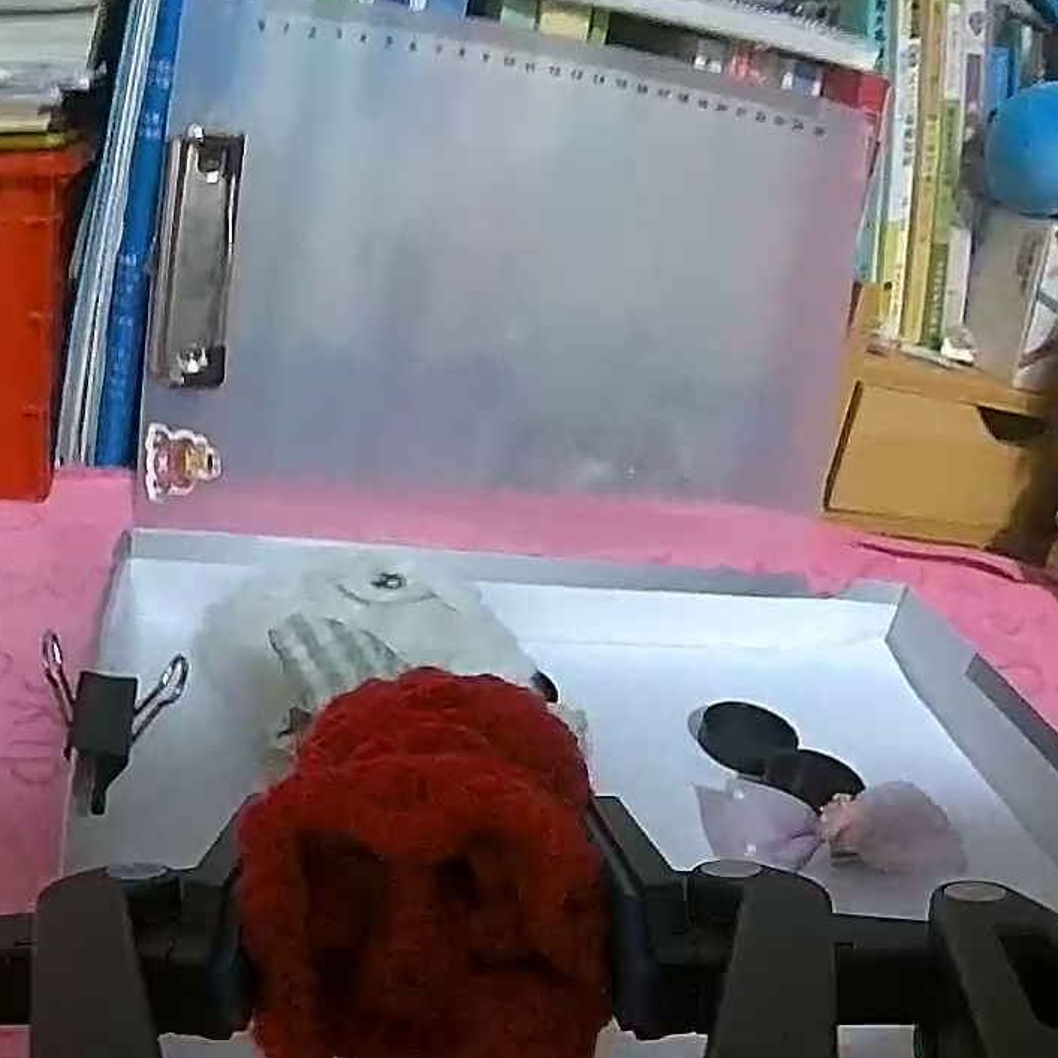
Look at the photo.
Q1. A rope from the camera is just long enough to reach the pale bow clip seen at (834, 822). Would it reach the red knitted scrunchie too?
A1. yes

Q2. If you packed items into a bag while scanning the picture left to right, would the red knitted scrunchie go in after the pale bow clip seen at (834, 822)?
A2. no

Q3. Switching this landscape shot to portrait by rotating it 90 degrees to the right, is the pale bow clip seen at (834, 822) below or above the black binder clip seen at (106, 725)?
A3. below

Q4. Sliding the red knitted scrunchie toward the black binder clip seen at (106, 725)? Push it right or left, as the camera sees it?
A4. left

